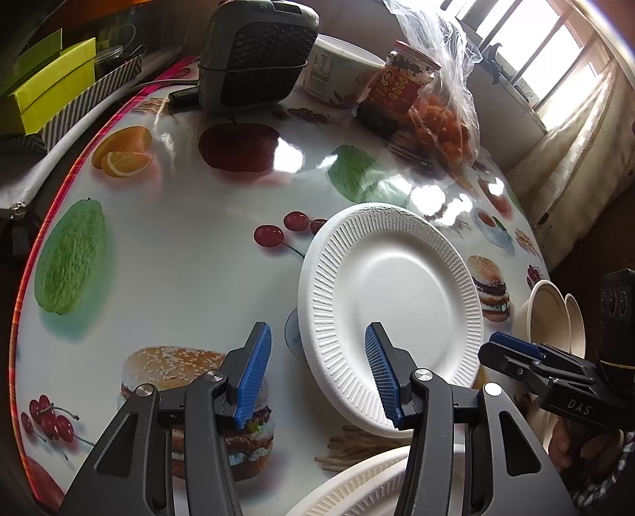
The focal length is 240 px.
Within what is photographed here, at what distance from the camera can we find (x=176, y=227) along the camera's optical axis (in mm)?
146

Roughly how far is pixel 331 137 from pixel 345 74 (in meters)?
0.106

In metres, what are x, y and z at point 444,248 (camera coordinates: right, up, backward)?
(0.117, 0.017, -0.202)

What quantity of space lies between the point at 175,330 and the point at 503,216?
0.495 meters

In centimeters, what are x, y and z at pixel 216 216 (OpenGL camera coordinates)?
(-7.0, 3.5, -15.9)

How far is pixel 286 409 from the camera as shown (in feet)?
0.402

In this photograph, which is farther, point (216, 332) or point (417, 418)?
point (216, 332)

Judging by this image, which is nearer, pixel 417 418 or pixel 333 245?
pixel 417 418

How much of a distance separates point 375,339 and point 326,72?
0.319m

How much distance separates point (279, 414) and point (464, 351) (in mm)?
156

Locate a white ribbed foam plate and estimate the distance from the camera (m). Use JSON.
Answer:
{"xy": [392, 312], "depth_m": 0.165}

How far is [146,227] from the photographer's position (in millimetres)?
137

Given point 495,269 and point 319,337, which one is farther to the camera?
point 495,269

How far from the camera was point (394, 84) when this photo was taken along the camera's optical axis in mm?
226

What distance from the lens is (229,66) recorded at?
149 millimetres

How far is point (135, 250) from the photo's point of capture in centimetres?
12.9

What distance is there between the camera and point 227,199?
16.8cm

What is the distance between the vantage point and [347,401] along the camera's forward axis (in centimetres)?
11.7
